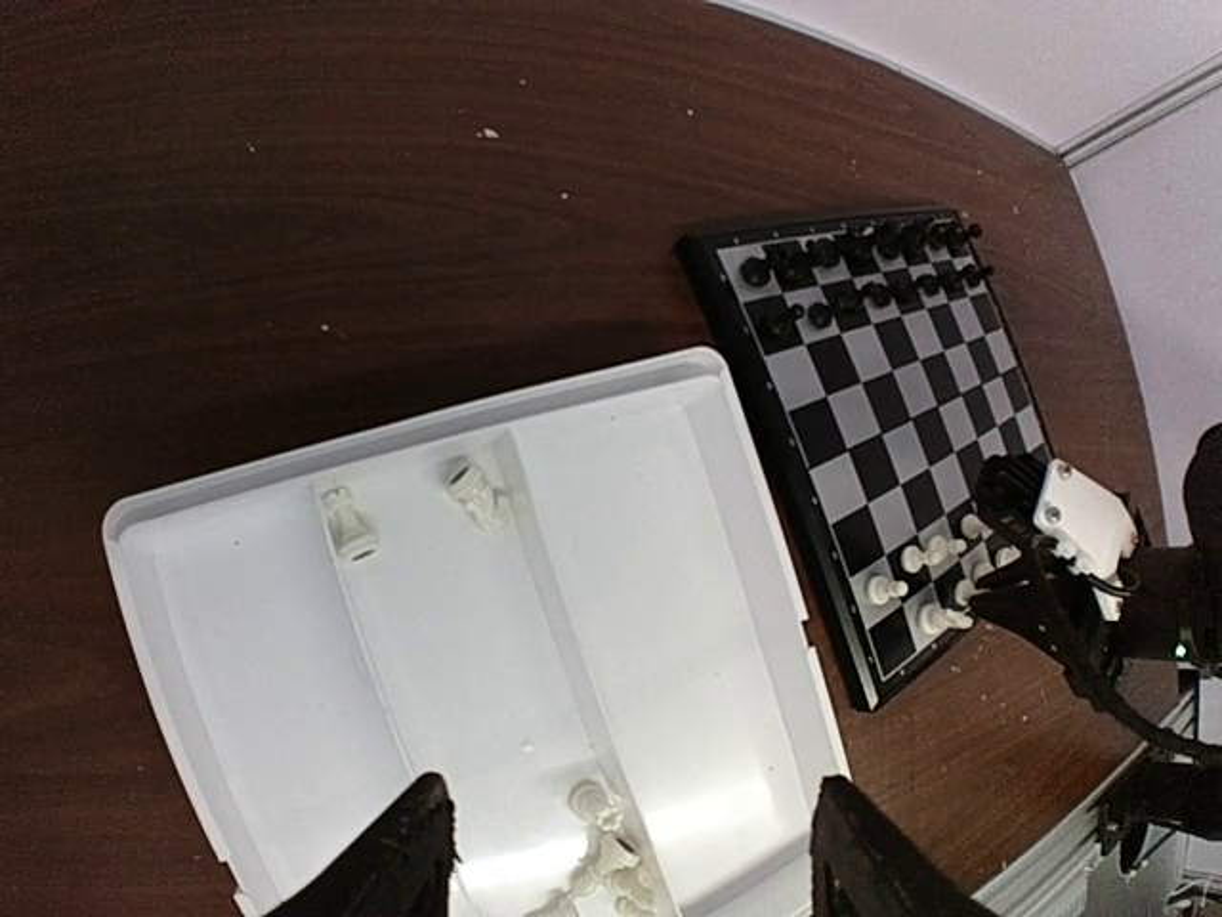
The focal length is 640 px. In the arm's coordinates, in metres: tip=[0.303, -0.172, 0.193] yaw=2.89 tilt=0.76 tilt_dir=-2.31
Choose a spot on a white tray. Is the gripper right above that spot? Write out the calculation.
White tray: pixel (613, 640)
Where the gripper would land: (463, 693)
Gap right in the image: about 0.068 m
Gap up in the image: about 0.024 m
Image right, in the arm's axes = (cos(yaw), sin(yaw)) = (cos(2.89), sin(2.89)) = (-0.969, 0.249)
Image up, in the arm's axes = (-sin(yaw), cos(yaw)) = (-0.249, -0.969)
Move = gap right * image right + gap up * image up = 0.068 * (-0.969, 0.249) + 0.024 * (-0.249, -0.969) = (-0.072, -0.006) m
Goal = tip + move = (0.303, -0.172) + (-0.072, -0.006) = (0.231, -0.178) m
Length of the move = sqrt((-0.072)^2 + (-0.006)^2) = 0.072 m
Lined up (within 0.02 m)? 0.072 >= 0.02, so no
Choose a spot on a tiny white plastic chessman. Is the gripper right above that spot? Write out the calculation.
Tiny white plastic chessman: pixel (881, 591)
Where the gripper would land: (463, 693)
Gap right in the image: about 0.218 m
Gap up in the image: about 0.046 m
Image right, in the arm's axes = (cos(yaw), sin(yaw)) = (cos(2.89), sin(2.89)) = (-0.969, 0.249)
Image up, in the arm's axes = (-sin(yaw), cos(yaw)) = (-0.249, -0.969)
Move = gap right * image right + gap up * image up = 0.218 * (-0.969, 0.249) + 0.046 * (-0.249, -0.969) = (-0.223, 0.010) m
Goal = tip + move = (0.303, -0.172) + (-0.223, 0.010) = (0.080, -0.162) m
Length of the move = sqrt((-0.223)^2 + 0.010^2) = 0.223 m
Lined up (within 0.02 m)? 0.223 >= 0.02, so no
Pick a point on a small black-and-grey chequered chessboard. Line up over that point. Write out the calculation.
Small black-and-grey chequered chessboard: pixel (881, 409)
Where the gripper would land: (463, 693)
Gap right in the image: about 0.232 m
Gap up in the image: about 0.154 m
Image right, in the arm's axes = (cos(yaw), sin(yaw)) = (cos(2.89), sin(2.89)) = (-0.969, 0.249)
Image up, in the arm's axes = (-sin(yaw), cos(yaw)) = (-0.249, -0.969)
Move = gap right * image right + gap up * image up = 0.232 * (-0.969, 0.249) + 0.154 * (-0.249, -0.969) = (-0.263, -0.091) m
Goal = tip + move = (0.303, -0.172) + (-0.263, -0.091) = (0.040, -0.263) m
Length of the move = sqrt((-0.263)^2 + (-0.091)^2) = 0.278 m
Lined up before the move (within 0.02 m)? 0.278 >= 0.02, so no
